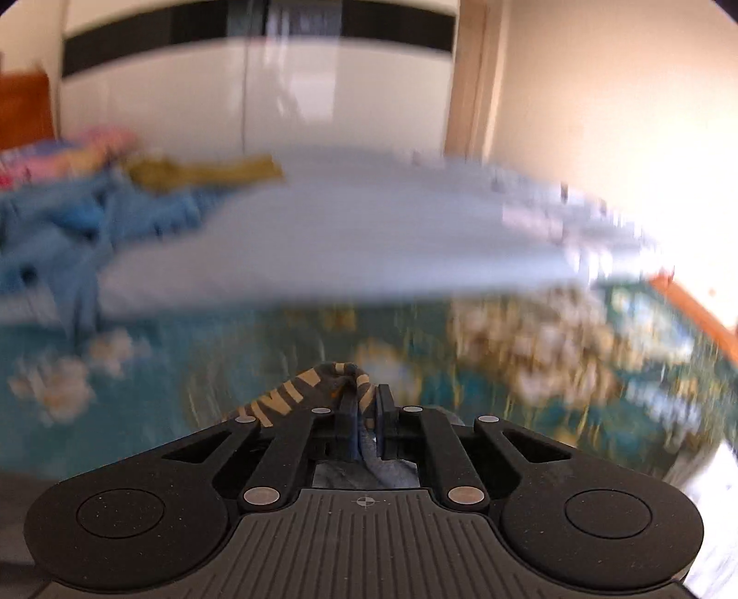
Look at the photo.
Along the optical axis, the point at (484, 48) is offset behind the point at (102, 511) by 240 centimeters.
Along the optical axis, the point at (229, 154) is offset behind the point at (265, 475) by 140 centimeters.
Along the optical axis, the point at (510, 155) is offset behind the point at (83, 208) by 225 centimeters.
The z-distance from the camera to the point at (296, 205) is 58 centimeters.
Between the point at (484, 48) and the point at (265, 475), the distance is 372 centimeters.
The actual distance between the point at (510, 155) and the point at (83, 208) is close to 312 centimeters.
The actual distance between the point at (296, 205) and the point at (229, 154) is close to 119 centimeters.
